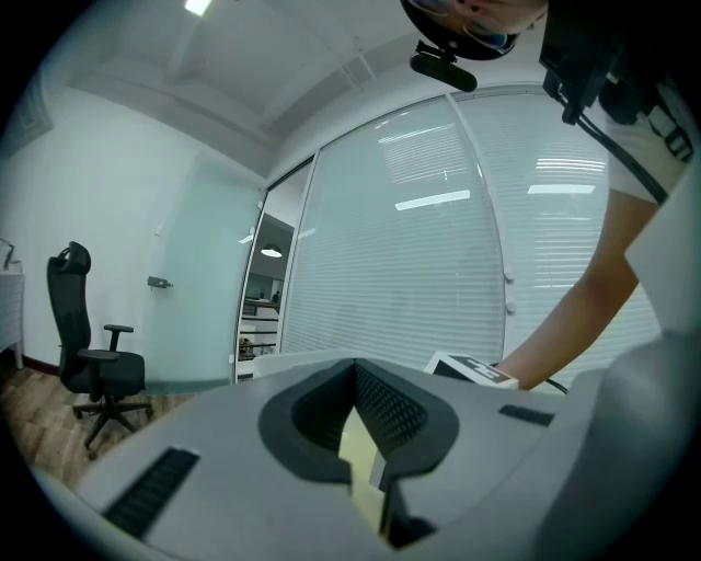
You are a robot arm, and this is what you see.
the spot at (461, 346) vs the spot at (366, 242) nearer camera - The spot at (461, 346)
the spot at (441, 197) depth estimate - 0.603m
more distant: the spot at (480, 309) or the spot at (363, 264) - The spot at (363, 264)
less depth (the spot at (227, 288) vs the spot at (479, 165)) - The spot at (479, 165)
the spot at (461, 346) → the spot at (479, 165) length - 0.729m
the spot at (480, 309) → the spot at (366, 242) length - 0.542m
